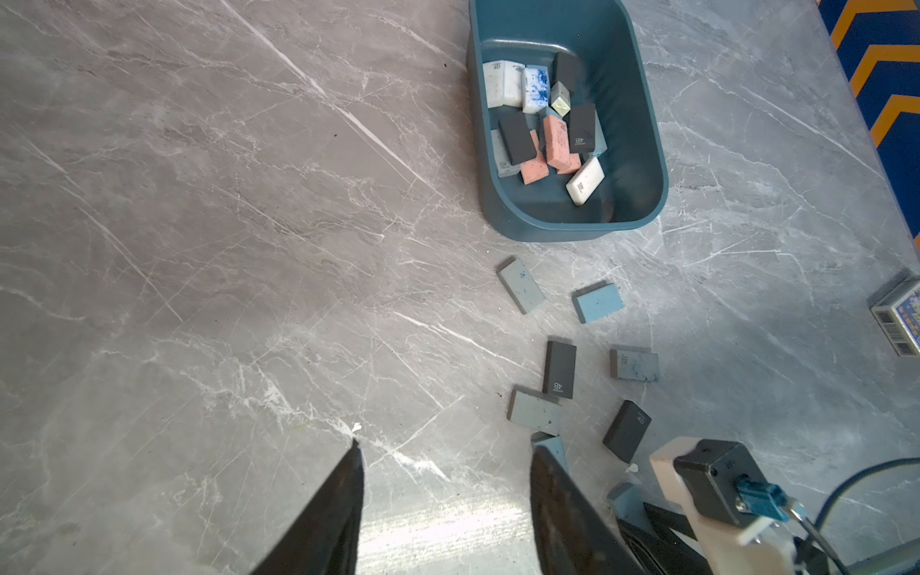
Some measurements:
Ignoring sideways offset, the storage box at (573, 231) is ahead of the fingertips along the gripper's pointing direction by 7.3 inches.
Getting the TCP in line with the storage box at (573, 231) takes 3.9 inches to the right and 0.2 inches up.
